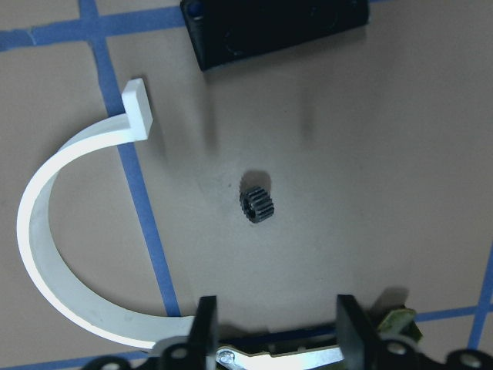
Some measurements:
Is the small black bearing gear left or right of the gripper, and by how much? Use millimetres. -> Left 7 millimetres
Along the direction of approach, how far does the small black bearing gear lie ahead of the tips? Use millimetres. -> About 62 millimetres
